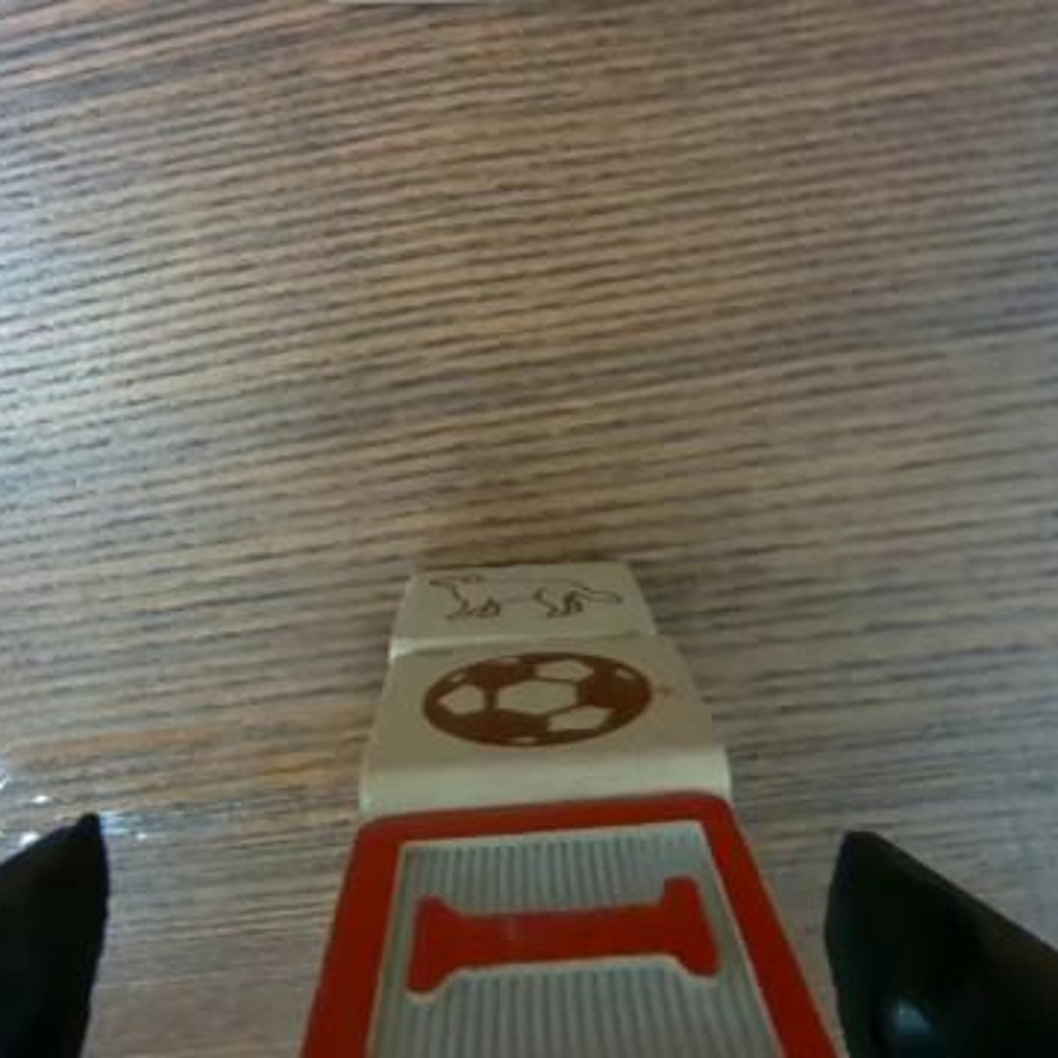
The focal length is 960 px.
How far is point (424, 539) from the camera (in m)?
0.135
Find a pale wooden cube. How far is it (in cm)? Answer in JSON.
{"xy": [539, 721], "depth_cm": 9.7}
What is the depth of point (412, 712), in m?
0.101
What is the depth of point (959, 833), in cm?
14.4
